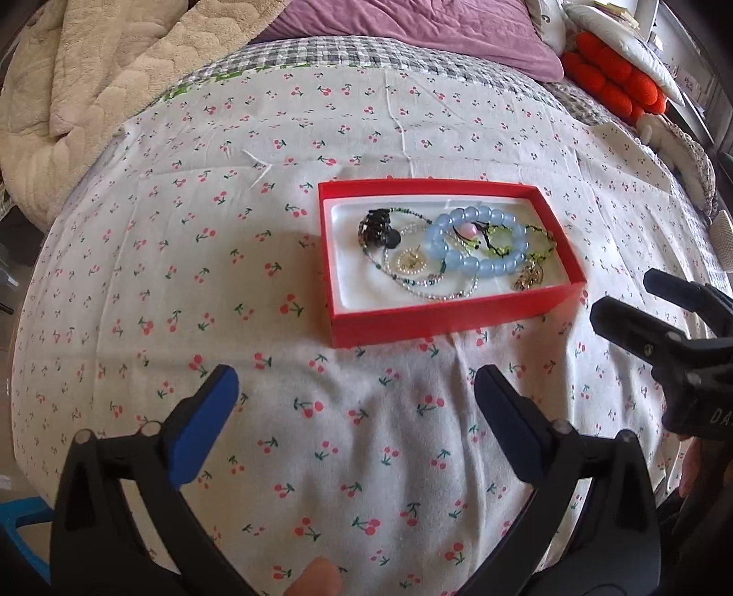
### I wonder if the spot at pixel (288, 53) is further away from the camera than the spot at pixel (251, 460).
yep

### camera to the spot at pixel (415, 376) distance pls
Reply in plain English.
Its depth is about 6.9 inches.

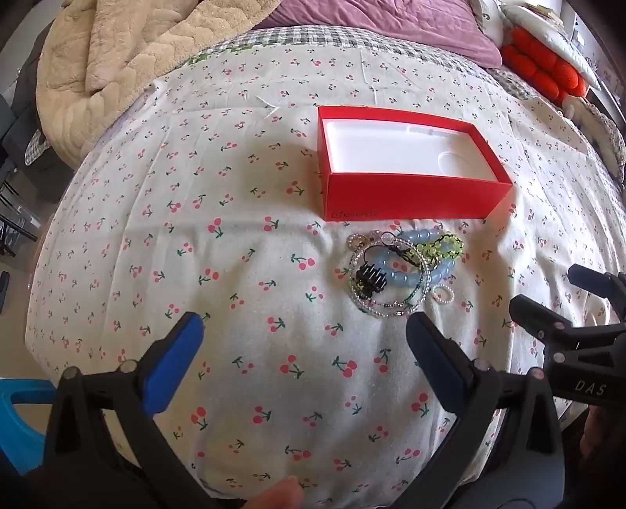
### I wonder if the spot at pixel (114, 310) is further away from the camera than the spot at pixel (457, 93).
nope

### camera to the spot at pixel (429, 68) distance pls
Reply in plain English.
Its depth is about 12.6 inches.

